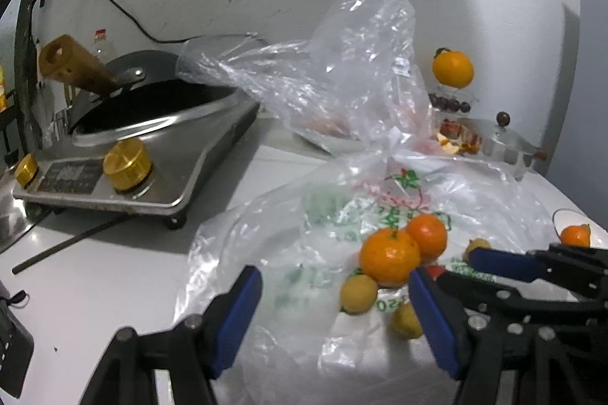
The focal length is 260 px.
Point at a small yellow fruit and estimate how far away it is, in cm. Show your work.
Location: (356, 293)
Opposite edges: (339, 294), (377, 294)
Apparent size = 377 - 339 = 38 px
True size ≈ 2.4 cm
Depth = focal length * true size / apparent size = 260 * 2.4 / 38 = 16.4 cm
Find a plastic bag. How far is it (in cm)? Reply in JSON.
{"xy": [342, 87], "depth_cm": 29.3}
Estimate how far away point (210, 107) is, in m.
0.253
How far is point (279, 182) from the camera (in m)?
0.299
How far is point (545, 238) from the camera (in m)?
0.204
